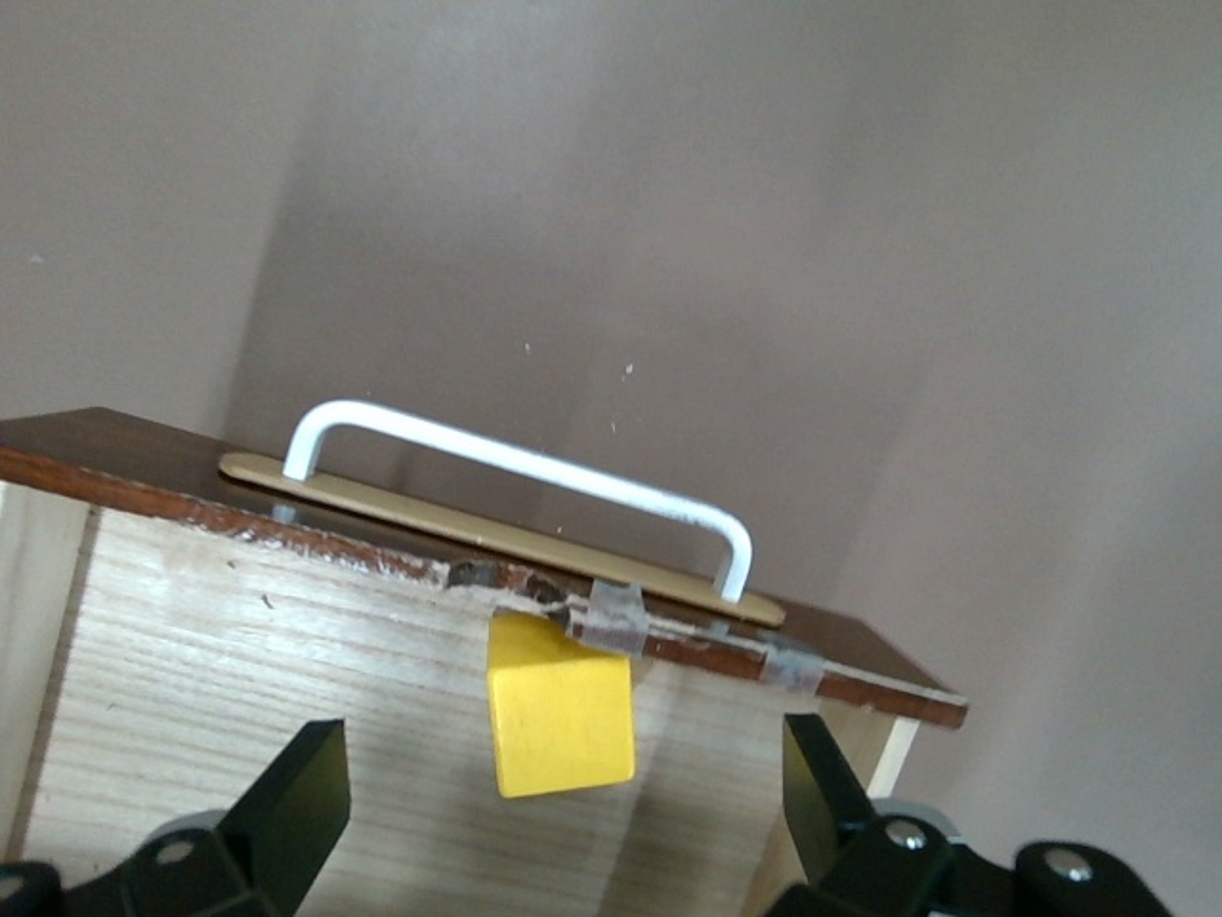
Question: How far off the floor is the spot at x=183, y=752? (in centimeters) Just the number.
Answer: 12.6

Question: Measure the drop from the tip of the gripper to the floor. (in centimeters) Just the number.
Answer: 25.0

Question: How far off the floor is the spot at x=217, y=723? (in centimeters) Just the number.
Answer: 12.5

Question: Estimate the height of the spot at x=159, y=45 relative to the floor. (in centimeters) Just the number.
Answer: 0.0

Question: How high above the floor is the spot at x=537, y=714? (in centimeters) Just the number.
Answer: 17.0

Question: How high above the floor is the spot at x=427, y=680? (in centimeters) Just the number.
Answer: 12.2

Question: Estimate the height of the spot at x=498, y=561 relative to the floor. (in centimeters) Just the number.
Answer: 16.4

